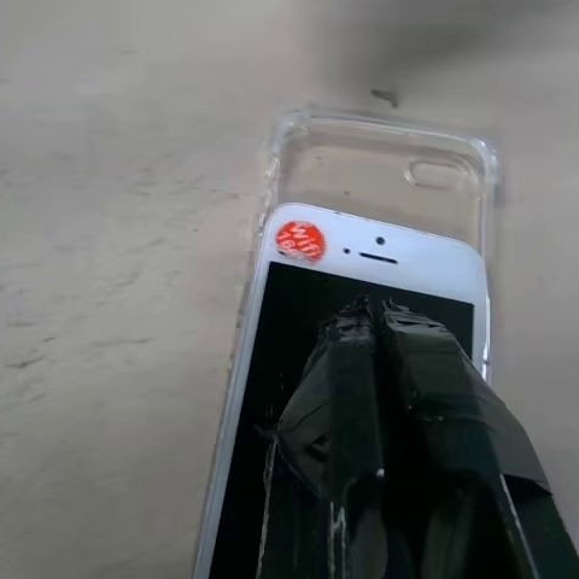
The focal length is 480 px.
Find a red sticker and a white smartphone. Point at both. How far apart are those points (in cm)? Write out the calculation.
Red sticker: at (298, 238), depth ≈ 10.7 cm
White smartphone: at (322, 258), depth ≈ 10.7 cm
Difference across the image ≈ 0.7 cm
Depth difference = 10.7 - 10.7 = 0.0 cm
Distance = √(difference across the image² + depth difference²) = √(0.7² + 0.0²) = 0.7 cm
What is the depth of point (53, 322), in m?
0.106
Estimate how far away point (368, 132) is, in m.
0.122
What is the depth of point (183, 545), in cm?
9.8
